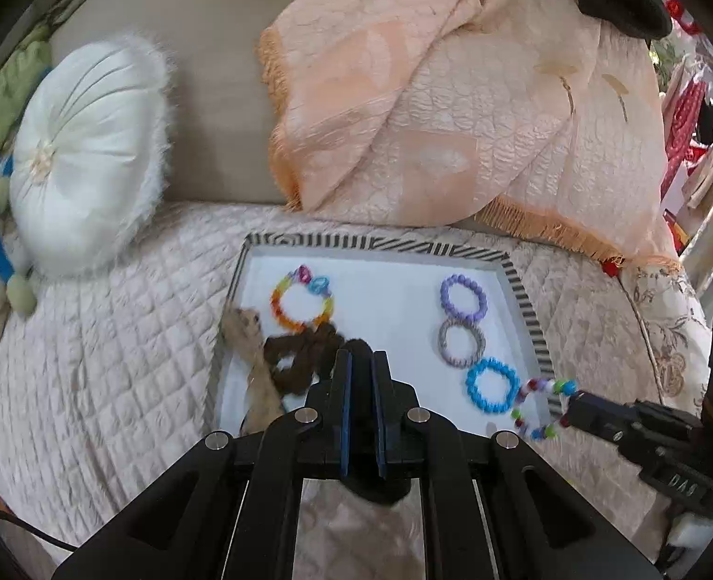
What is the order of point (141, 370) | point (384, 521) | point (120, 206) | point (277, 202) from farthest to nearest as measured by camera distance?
1. point (277, 202)
2. point (120, 206)
3. point (141, 370)
4. point (384, 521)

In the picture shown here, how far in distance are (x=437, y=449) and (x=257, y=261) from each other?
1.004 feet

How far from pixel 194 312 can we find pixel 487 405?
1.050 feet

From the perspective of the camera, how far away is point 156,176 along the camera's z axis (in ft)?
0.908

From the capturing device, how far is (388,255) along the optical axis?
34.0 cm

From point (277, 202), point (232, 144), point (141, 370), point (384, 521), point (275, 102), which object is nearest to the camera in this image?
point (384, 521)

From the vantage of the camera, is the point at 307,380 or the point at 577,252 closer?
the point at 307,380

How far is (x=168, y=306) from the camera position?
0.282m

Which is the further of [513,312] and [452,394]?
[513,312]

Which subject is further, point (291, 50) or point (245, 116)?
point (245, 116)

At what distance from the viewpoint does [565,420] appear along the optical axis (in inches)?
4.97

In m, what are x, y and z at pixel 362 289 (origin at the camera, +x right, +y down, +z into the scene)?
(0.006, -0.001, 0.318)

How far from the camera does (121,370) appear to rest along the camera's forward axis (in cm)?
22.3

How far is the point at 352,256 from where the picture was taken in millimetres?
339

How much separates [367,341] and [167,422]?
0.699ft

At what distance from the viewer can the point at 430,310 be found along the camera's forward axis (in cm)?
31.1

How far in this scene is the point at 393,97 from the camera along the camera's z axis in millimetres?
282

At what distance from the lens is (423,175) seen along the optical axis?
34.6 cm

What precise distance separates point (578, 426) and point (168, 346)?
35.6 centimetres

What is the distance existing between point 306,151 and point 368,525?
0.394 metres

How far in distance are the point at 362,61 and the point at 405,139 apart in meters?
0.116

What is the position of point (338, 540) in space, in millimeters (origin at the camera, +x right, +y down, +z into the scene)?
(-15, 198, 164)

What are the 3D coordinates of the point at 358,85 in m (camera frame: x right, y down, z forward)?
(0.002, -0.231, 0.267)
